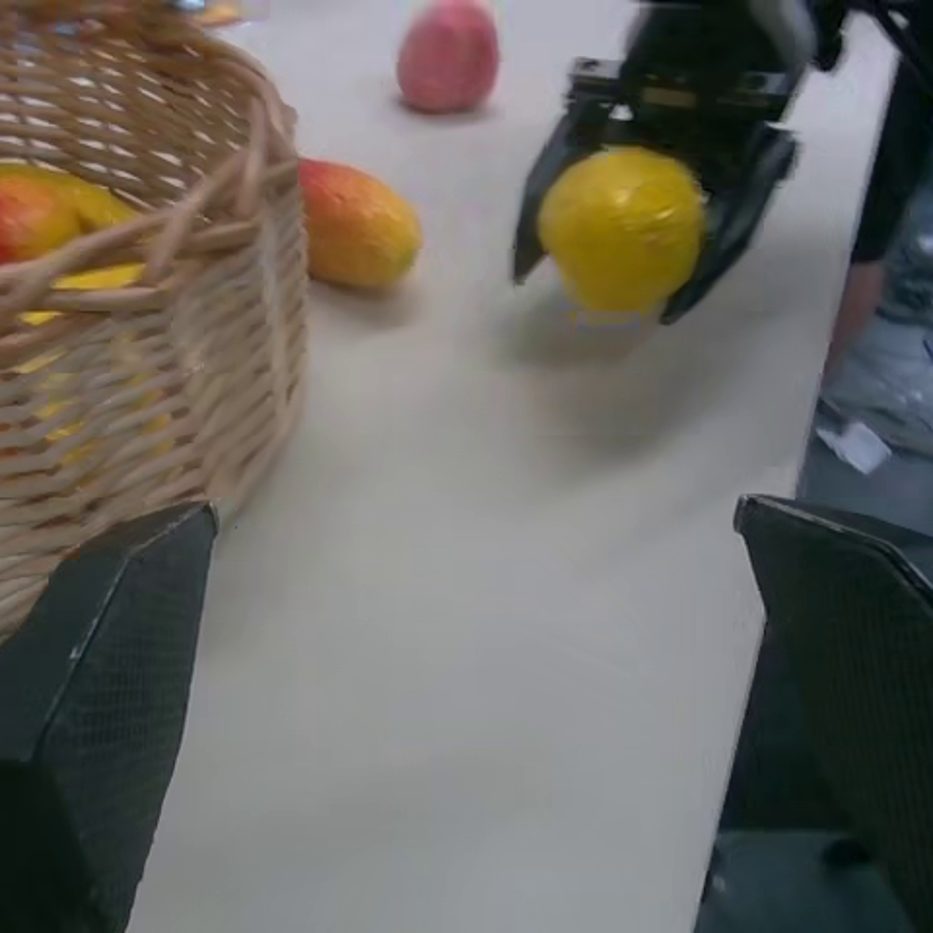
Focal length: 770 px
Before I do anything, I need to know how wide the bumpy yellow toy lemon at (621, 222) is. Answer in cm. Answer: About 5.2 cm.
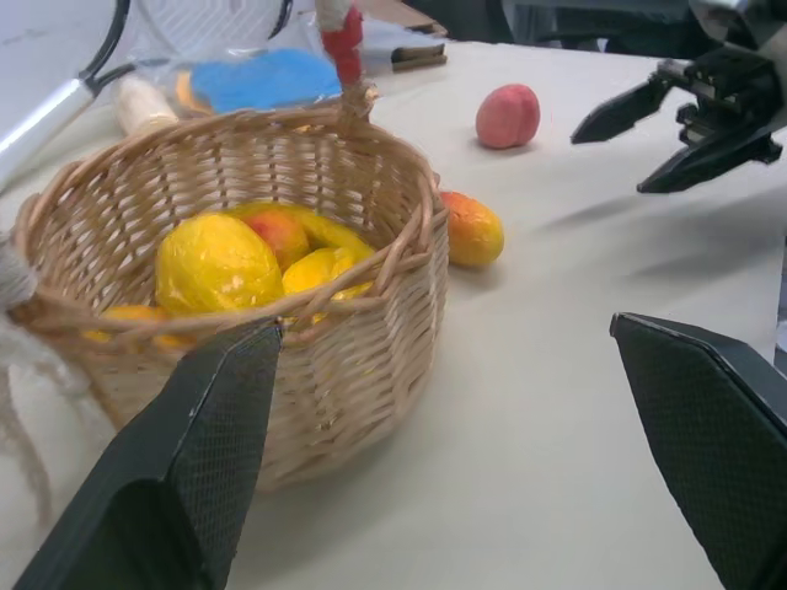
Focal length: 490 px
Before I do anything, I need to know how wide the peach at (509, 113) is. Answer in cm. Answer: About 6.1 cm.
